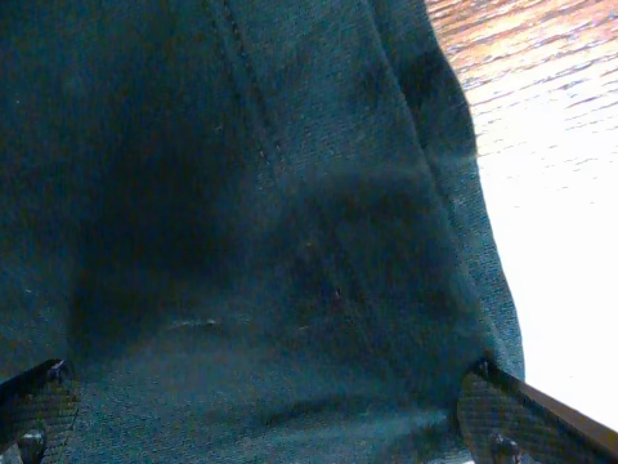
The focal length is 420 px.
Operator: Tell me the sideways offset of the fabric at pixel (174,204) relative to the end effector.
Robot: 2.0 centimeters to the left
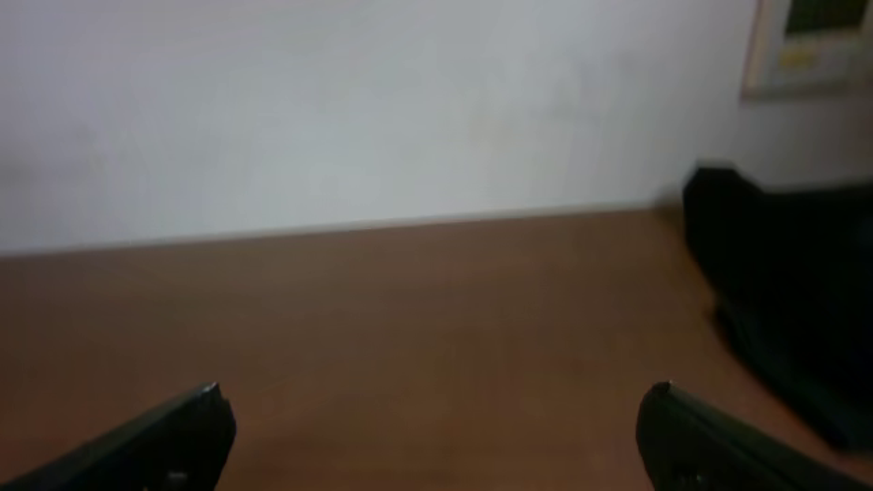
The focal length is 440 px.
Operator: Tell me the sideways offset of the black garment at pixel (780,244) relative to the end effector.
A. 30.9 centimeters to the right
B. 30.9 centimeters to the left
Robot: A
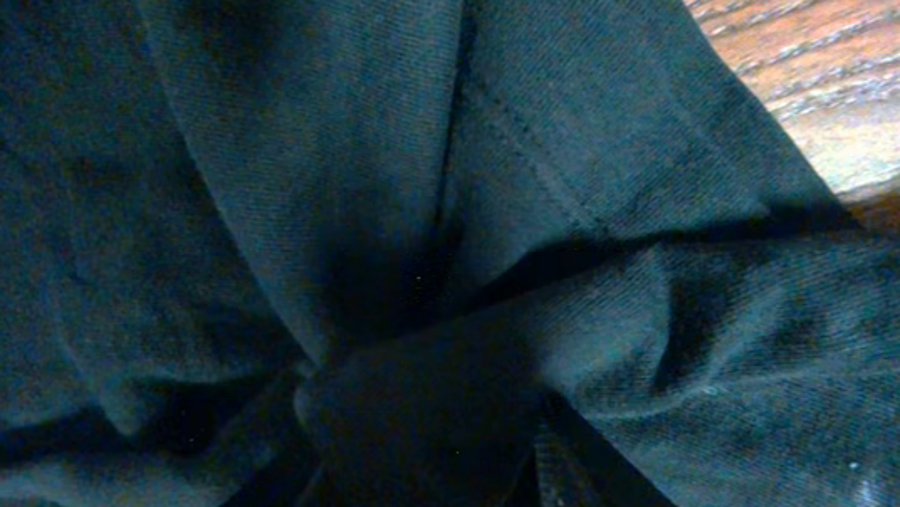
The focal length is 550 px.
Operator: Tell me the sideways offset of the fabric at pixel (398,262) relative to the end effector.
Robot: 0.9 centimeters to the left
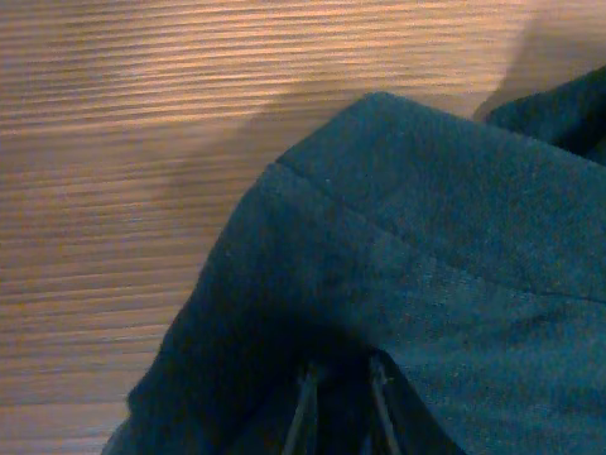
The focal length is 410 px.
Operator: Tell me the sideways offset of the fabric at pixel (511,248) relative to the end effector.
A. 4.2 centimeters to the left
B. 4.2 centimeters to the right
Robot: B
